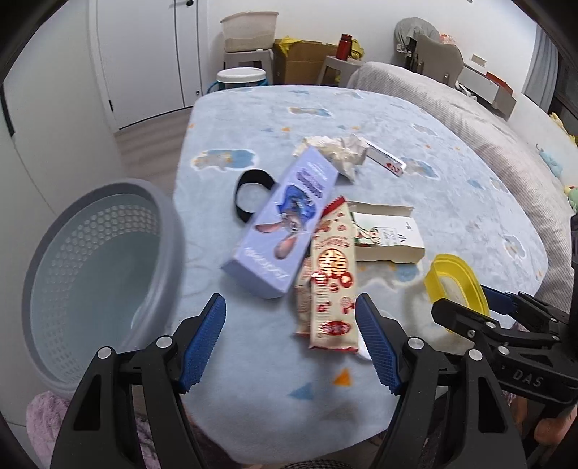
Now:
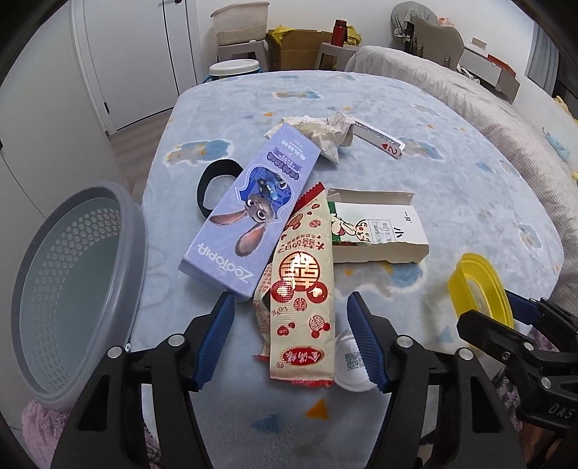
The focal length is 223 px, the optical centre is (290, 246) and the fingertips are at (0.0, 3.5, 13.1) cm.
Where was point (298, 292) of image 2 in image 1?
[332, 279]
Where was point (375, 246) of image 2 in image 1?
[384, 248]
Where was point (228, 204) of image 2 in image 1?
[269, 215]
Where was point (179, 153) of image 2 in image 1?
[206, 159]
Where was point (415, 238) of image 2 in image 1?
[415, 243]
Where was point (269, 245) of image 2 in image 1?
[300, 251]
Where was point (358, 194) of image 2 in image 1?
[370, 206]
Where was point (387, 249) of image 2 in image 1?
[393, 250]
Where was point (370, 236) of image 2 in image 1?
[380, 240]
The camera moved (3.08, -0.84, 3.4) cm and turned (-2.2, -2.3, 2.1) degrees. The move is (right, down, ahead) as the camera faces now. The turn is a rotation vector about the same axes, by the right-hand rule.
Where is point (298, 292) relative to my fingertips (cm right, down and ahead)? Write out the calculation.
Same point in image 1: (332, 279)
Lens distortion: small
Without the rotation = (332, 279) rotated by (2.2, 2.3, -2.1) degrees = (342, 269)
Shift in x = 342 - 298 = 44 px
Pixels from centre = 342 - 290 = 52 px
Depth = (focal length * move right - pixels from centre * move ahead) / shift = (223 * 3.08 - 52 * 3.4) / 44 = (686.84 - 176.8) / 44 = 510.04 / 44 = 11.6 cm
Right of the camera = (x - centre x) * depth / focal length = (298 - 290) * 11.6 / 223 = 0.4 cm
Down from the camera = (y - centre y) * depth / focal length = (292 - 246) * 11.6 / 223 = 2.4 cm
From the fingertips = (right, down, depth) - fingertips = (0.4, 2.4, 11.6) - (0.0, 3.5, 13.1) = (0.4, -1.1, -1.5) cm
Would closing now pinch that exact spot? maybe
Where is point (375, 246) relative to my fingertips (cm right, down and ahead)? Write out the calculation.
Same point in image 1: (384, 248)
Lens distortion: too large to triangulate
Depth by eye: about 14.1 cm
Right of the camera: about 5.7 cm
Down from the camera: about 0.0 cm
From the fingertips = (right, down, depth) - fingertips = (5.7, 0.0, 14.1) - (0.0, 3.5, 13.1) = (5.7, -3.5, 1.0) cm
Would closing now pinch that exact spot? no
